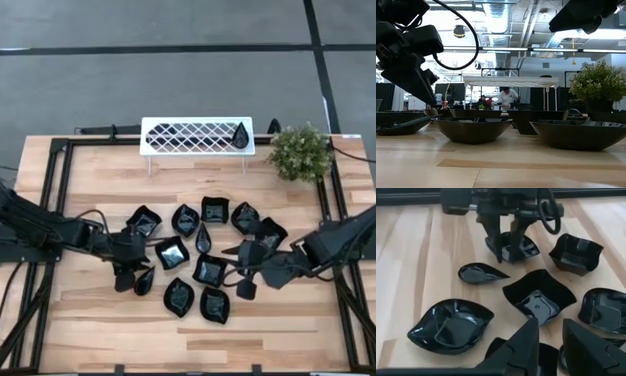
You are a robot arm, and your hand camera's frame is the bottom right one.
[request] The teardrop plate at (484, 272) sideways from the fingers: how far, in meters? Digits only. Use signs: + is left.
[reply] 0.096
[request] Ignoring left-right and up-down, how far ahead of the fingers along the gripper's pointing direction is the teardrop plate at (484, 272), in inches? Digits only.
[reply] 10.2
